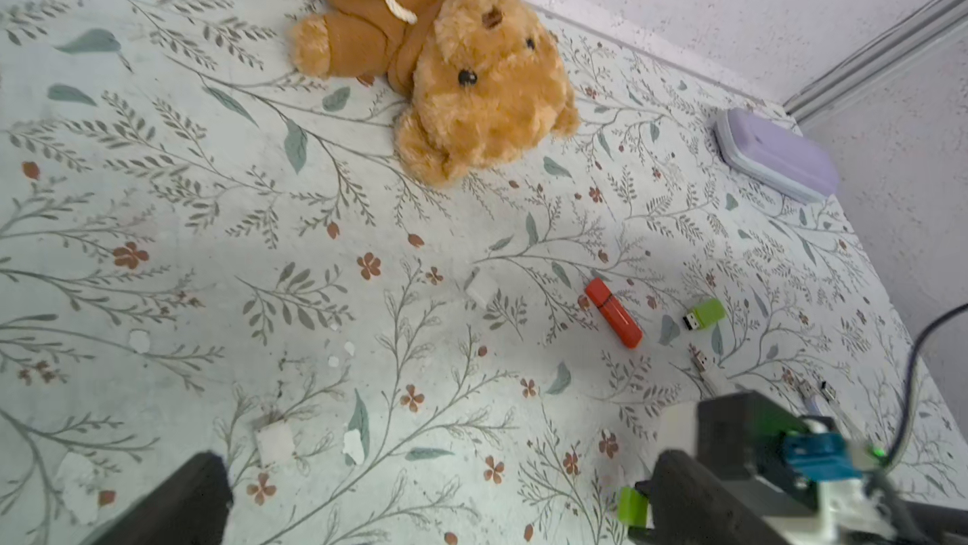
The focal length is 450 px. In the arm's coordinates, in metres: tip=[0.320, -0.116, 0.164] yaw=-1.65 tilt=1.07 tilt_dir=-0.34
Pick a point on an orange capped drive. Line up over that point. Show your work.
Orange capped drive: at (615, 312)
Where the gripper would land: (308, 496)
Error right in the picture ≈ 0.213 m
Error up in the picture ≈ 0.115 m
Picture right, in the arm's axes = (cos(yaw), sin(yaw)) = (cos(-1.65), sin(-1.65)) = (-0.079, -0.997)
Picture up, in the arm's axes = (-sin(yaw), cos(yaw)) = (0.997, -0.079)
Move = error right × picture right + error up × picture up = 0.213 × (-0.079, -0.997) + 0.115 × (0.997, -0.079) = (0.098, -0.221) m
Target = tip + move = (0.320, -0.116) + (0.098, -0.221) = (0.418, -0.337) m
Distance to move = √(0.098² + (-0.221)²) = 0.242 m
Already lined up (within 0.02 m)? 0.242 ≥ 0.02, so no
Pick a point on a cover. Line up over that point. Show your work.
Cover: at (632, 504)
Where the gripper would land: (308, 496)
Error right in the picture ≈ 0.179 m
Error up in the picture ≈ -0.005 m
Picture right, in the arm's axes = (cos(yaw), sin(yaw)) = (cos(-1.65), sin(-1.65)) = (-0.079, -0.997)
Picture up, in the arm's axes = (-sin(yaw), cos(yaw)) = (0.997, -0.079)
Move = error right × picture right + error up × picture up = 0.179 × (-0.079, -0.997) + (-0.005) × (0.997, -0.079) = (-0.019, -0.178) m
Target = tip + move = (0.320, -0.116) + (-0.019, -0.178) = (0.301, -0.294) m
Distance to move = √((-0.019)² + (-0.178)²) = 0.179 m
Already lined up (within 0.02 m)? 0.179 ≥ 0.02, so no
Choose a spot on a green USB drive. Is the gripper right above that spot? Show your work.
Green USB drive: at (702, 315)
Where the gripper would land: (308, 496)
Error right in the picture ≈ 0.322 m
Error up in the picture ≈ 0.131 m
Picture right, in the arm's axes = (cos(yaw), sin(yaw)) = (cos(-1.65), sin(-1.65)) = (-0.079, -0.997)
Picture up, in the arm's axes = (-sin(yaw), cos(yaw)) = (0.997, -0.079)
Move = error right × picture right + error up × picture up = 0.322 × (-0.079, -0.997) + 0.131 × (0.997, -0.079) = (0.105, -0.331) m
Target = tip + move = (0.320, -0.116) + (0.105, -0.331) = (0.425, -0.447) m
Distance to move = √(0.105² + (-0.331)²) = 0.347 m
Lined up (within 0.02 m)? 0.347 ≥ 0.02, so no
